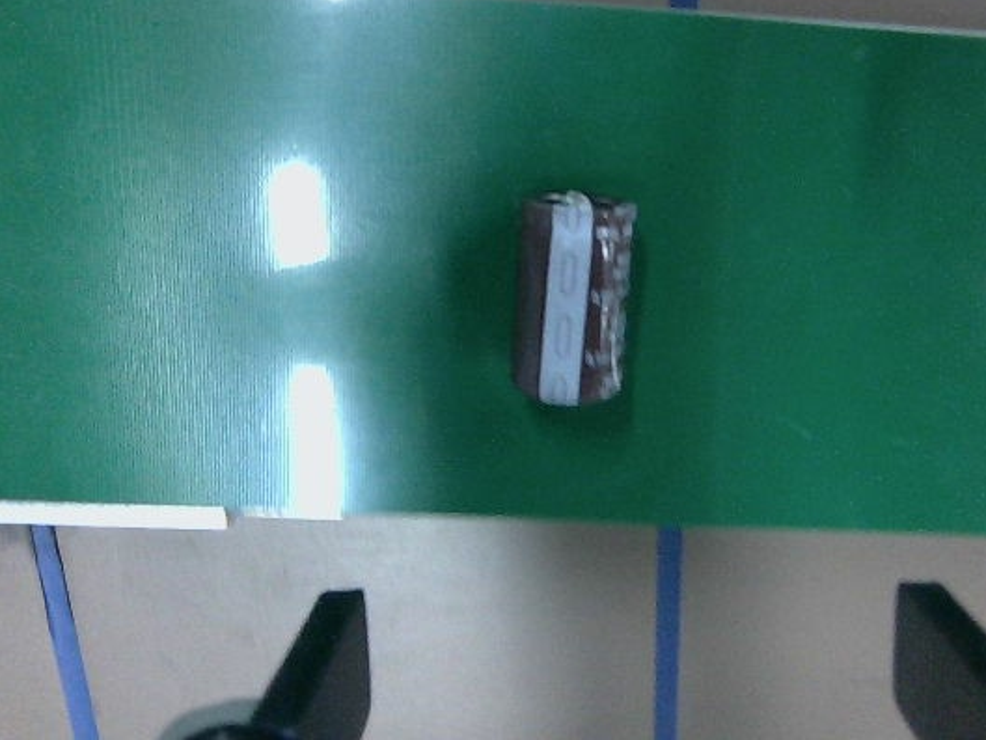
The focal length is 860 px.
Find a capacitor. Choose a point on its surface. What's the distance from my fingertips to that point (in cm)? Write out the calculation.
Where the fingertips would meet: at (623, 605), depth ≈ 16.0 cm
Capacitor: at (575, 250), depth ≈ 22.8 cm
Ahead = object depth - fingertip depth = 22.8 - 16.0 = 6.8 cm
Right of the fingertips ≈ -0.8 cm
Down from the fingertips ≈ -6.9 cm
Distance = √(ahead² + right² + down²) = √(6.8² + (-0.8)² + (-6.9)²) = 9.7 cm
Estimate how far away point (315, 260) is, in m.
0.24
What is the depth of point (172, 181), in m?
0.23
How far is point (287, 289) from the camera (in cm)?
24.0
